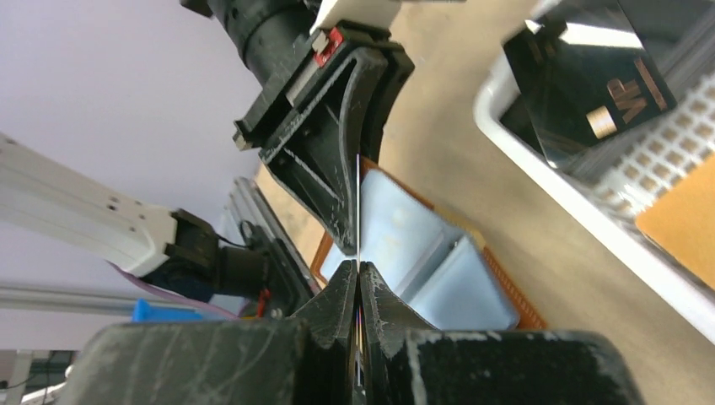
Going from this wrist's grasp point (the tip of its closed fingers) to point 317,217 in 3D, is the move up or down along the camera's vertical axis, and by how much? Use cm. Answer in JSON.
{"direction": "up", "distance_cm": 2.0}

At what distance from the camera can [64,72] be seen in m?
0.538

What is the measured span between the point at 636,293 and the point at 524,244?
0.201ft

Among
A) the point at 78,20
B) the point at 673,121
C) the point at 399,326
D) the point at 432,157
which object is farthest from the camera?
the point at 78,20

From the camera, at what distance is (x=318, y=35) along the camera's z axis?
176 millimetres

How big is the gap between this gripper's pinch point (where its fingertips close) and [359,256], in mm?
87

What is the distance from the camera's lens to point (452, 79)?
30.4 centimetres

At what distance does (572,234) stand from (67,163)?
713 mm

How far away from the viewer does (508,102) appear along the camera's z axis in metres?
0.211

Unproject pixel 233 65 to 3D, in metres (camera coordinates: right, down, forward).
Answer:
(-0.230, -0.250, 0.642)

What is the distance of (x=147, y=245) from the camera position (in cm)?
37.0

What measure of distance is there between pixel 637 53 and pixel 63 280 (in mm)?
831

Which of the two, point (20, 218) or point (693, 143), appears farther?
point (20, 218)

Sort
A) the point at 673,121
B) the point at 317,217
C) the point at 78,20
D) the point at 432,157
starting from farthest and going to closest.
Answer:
the point at 78,20, the point at 432,157, the point at 317,217, the point at 673,121

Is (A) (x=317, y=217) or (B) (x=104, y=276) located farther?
(B) (x=104, y=276)

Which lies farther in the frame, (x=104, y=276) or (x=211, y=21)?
(x=104, y=276)

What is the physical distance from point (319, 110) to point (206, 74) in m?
0.520

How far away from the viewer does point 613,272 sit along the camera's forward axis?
0.584 feet

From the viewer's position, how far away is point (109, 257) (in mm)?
365

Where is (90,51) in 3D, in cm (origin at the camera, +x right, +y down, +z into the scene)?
(-41.2, -23.5, 54.4)

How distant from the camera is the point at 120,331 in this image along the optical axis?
33 mm

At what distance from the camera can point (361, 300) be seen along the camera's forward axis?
10.2 cm

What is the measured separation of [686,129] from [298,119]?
18.9cm

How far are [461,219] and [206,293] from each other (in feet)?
1.041

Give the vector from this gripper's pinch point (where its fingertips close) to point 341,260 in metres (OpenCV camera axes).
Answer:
(-0.014, 0.009, 0.097)

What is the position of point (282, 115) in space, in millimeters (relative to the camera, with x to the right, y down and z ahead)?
(-48, -54, 215)

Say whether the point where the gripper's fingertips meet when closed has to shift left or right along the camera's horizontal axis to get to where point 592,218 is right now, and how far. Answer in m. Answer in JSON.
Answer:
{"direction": "right", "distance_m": 0.098}
